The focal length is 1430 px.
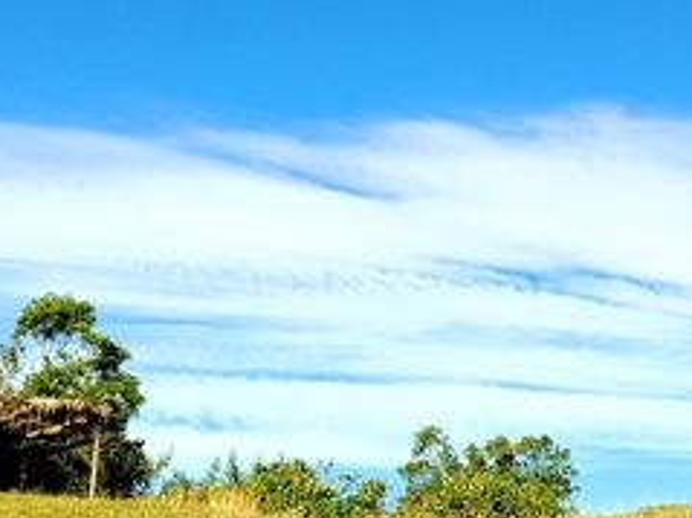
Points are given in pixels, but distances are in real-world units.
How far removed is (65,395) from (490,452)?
21423 mm

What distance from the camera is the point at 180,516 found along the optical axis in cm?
3665

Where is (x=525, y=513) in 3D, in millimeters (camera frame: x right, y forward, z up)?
(8229, 65420, -11634)

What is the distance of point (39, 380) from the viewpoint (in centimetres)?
6106

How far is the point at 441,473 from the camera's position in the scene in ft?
229

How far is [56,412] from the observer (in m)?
52.5

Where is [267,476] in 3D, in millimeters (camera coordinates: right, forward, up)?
(-3406, 63491, -9532)

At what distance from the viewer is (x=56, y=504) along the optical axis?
3967 cm

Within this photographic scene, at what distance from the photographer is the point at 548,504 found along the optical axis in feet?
222

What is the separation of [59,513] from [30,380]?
2486 centimetres

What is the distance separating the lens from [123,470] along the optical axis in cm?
6140

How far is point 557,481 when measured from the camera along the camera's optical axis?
69.7m

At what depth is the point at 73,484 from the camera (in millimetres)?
60511

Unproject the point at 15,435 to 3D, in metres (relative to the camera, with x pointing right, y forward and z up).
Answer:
(-12.65, 55.89, -6.76)
